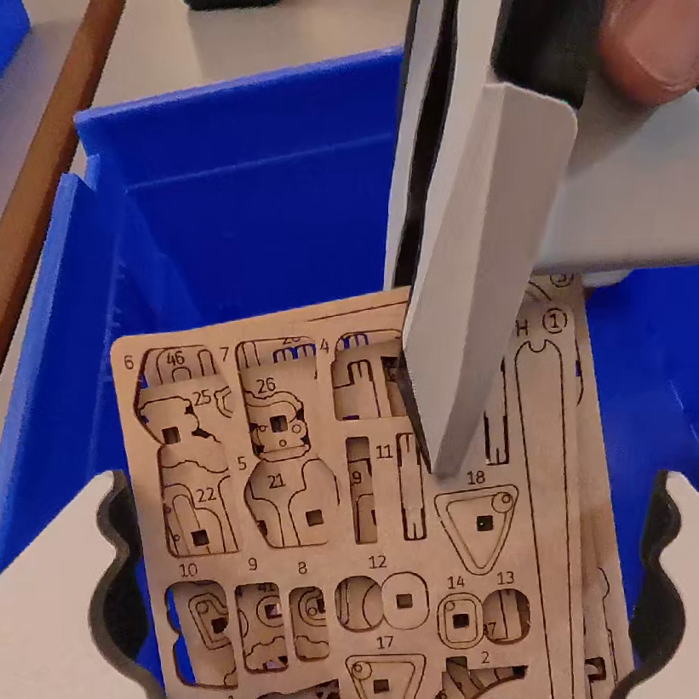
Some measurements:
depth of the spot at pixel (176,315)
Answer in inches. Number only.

11.3

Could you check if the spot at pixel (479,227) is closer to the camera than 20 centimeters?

Yes.

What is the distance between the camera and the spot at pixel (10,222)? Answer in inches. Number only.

16.9

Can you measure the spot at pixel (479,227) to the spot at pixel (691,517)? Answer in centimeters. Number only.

5.9

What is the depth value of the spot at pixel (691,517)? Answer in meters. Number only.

0.107

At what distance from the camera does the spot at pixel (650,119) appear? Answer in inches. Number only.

5.2

